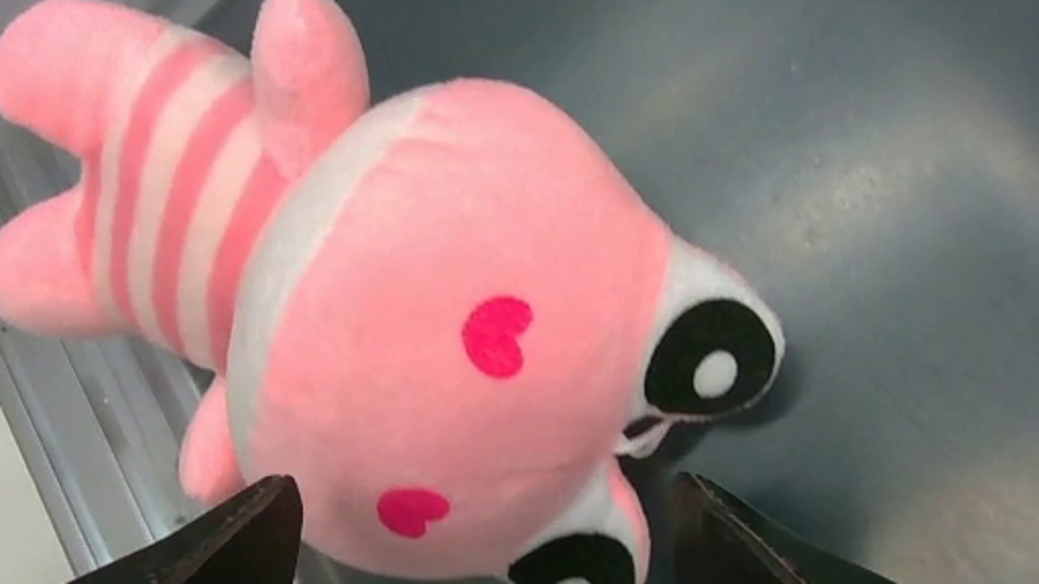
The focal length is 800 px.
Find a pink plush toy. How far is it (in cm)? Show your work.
Location: (188, 133)
Opposite edges: (169, 348), (182, 29)
Span in pixels = √((182 − 169)² + (348 − 29)²) = 319 px
Actual span ≈ 7.9 cm
Depth = focal length × actual span ÷ span in pixels = 800 × 7.9 ÷ 319 = 19.8 cm
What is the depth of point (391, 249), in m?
0.14
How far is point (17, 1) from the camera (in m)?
0.30
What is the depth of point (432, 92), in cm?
14.9
